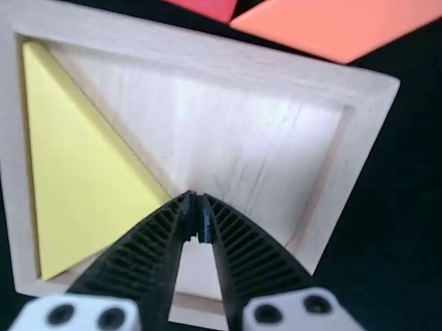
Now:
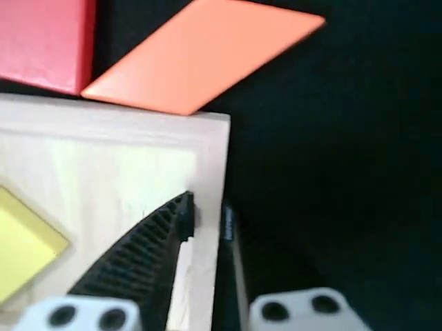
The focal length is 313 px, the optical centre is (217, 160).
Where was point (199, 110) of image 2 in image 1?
[349, 65]
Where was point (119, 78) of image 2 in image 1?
[277, 13]
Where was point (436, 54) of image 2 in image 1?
out of view
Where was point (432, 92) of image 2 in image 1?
out of view
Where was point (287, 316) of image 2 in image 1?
on the gripper
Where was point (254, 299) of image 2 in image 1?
on the gripper
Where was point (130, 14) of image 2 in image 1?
out of view
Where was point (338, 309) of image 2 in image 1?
on the gripper
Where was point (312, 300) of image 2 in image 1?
on the gripper
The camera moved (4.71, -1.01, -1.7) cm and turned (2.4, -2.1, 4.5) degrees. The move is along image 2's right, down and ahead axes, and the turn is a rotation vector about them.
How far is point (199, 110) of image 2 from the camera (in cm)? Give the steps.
Match in image 1: (349, 65)
Lens distortion: small
Corrected for the turn = (349, 65) rotated by (-2.4, 2.1, -4.5) degrees = (354, 67)
Parallax in x = 354 − 199 = 155 px
Pixels from centre = 354 − 217 = 137 px
Depth = (focal length × move right − pixels from centre × move ahead) / parallax = (313 × 4.71 − 137 × (-1.7)) / 155 = (1474.23 − (-232.9)) / 155 = 1707.13 / 155 = 11.0 cm
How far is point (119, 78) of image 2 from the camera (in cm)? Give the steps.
Match in image 1: (277, 13)
Lens distortion: small
Corrected for the turn = (277, 13) rotated by (-2.4, 2.1, -4.5) degrees = (277, 23)
Parallax in x = 277 − 119 = 158 px
Pixels from centre = 277 − 217 = 60 px
Depth = (focal length × move right − pixels from centre × move ahead) / parallax = (313 × 4.71 − 60 × (-1.7)) / 158 = (1474.23 − (-102)) / 158 = 1576.23 / 158 = 10.0 cm
